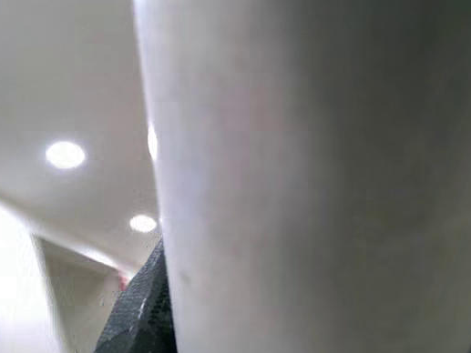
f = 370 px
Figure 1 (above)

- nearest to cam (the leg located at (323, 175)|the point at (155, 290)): the leg located at (323, 175)
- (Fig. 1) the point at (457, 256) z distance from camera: 5 cm
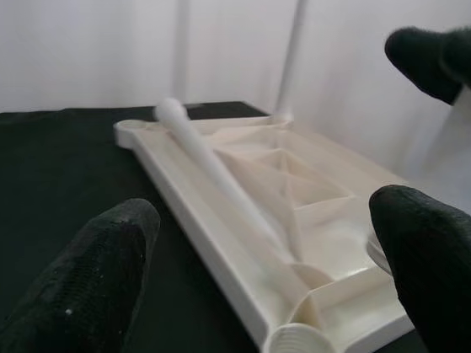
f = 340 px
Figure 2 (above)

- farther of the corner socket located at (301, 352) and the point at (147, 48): the point at (147, 48)
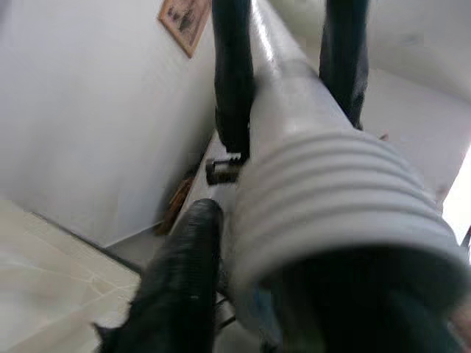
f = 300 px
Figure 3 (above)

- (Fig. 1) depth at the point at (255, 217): 5 cm
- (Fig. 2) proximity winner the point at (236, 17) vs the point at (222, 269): the point at (222, 269)
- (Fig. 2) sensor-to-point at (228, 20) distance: 81 cm
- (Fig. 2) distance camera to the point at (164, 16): 73 cm
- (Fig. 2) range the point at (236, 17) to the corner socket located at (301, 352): 76 cm
